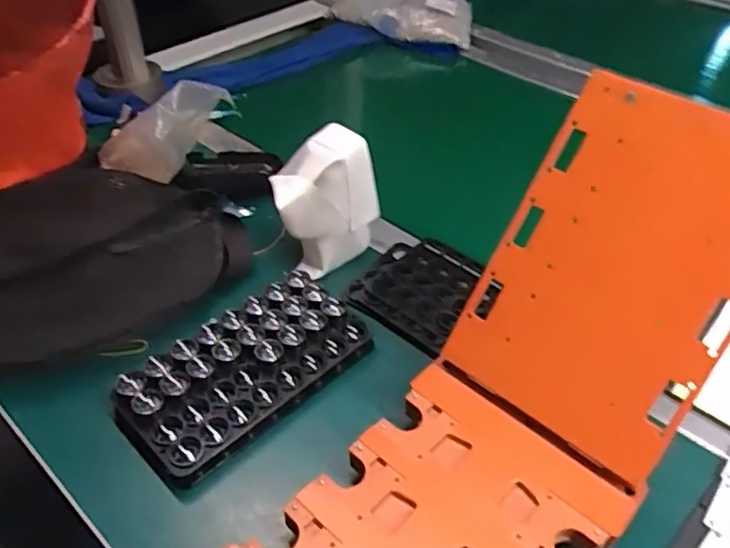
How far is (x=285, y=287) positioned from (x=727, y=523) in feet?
1.215

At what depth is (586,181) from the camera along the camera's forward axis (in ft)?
1.405

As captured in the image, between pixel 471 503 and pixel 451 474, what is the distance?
0.024m

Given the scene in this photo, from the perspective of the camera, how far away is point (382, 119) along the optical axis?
3.441 feet

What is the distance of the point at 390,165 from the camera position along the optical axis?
108.6cm

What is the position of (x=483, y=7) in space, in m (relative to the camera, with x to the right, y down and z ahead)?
(0.239, -0.539, 1.261)

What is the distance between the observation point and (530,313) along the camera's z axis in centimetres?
44.5

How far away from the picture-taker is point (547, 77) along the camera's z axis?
964 millimetres

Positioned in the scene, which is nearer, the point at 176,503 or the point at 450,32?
the point at 176,503

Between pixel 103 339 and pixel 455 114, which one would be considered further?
pixel 455 114

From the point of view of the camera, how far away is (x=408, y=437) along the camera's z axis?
437mm

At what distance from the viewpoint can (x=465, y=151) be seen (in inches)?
42.02

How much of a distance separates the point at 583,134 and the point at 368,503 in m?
0.291

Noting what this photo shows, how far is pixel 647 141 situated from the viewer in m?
0.410

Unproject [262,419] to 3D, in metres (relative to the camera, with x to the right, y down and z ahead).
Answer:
(-0.076, 0.109, 0.465)

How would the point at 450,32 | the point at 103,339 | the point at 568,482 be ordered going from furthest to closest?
the point at 450,32
the point at 103,339
the point at 568,482

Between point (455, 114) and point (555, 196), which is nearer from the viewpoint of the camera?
point (555, 196)

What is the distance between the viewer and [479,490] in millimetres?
414

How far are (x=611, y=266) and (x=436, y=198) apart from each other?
719 mm

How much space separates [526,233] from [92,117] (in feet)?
1.956

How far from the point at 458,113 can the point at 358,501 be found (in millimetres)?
752

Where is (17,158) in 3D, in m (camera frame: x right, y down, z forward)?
(-0.403, -0.134, 0.724)

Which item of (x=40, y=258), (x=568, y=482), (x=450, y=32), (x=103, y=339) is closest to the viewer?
(x=568, y=482)
